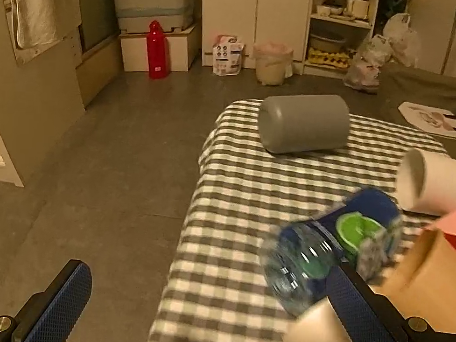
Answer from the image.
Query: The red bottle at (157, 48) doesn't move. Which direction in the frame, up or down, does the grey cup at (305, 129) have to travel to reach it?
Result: up
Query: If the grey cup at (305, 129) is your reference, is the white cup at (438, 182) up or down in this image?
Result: down
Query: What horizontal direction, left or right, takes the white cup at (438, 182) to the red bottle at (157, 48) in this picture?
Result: left
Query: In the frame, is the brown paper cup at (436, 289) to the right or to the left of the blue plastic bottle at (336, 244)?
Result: right
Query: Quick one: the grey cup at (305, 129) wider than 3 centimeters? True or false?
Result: true
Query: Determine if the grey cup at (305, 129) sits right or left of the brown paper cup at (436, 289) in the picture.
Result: left
